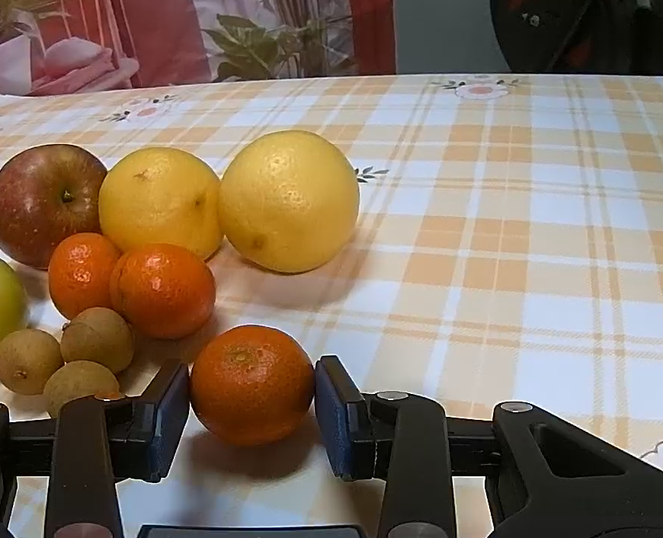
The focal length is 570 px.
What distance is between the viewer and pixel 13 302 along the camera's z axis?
0.678 ft

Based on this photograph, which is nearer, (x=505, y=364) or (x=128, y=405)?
(x=128, y=405)

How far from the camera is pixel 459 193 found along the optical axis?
0.27 meters

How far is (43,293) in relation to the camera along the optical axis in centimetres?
25.1

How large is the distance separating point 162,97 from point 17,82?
0.37 m

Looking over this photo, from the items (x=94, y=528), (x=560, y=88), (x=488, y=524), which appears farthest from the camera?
(x=560, y=88)

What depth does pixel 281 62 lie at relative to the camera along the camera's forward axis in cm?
92.0

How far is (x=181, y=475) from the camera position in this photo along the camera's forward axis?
163mm

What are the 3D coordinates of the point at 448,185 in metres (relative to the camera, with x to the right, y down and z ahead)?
(0.059, -0.041, 0.278)

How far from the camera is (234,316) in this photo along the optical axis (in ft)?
0.72

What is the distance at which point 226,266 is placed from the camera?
248 millimetres

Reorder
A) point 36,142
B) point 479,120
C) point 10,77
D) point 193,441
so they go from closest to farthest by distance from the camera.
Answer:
point 193,441
point 479,120
point 36,142
point 10,77

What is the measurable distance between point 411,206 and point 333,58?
0.78m

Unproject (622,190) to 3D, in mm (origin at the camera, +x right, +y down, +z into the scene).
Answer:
(144, -36, 252)

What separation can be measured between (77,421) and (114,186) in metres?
0.16

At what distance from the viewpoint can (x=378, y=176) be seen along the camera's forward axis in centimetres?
29.5

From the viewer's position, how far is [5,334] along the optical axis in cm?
20.2

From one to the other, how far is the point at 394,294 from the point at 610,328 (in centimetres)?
8.4

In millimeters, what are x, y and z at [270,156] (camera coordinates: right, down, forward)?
(-23, -43, 215)

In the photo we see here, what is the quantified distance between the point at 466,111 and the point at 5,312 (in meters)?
0.29

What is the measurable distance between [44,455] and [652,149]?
31.7 centimetres

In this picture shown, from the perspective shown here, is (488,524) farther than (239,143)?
No

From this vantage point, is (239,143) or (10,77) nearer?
(239,143)
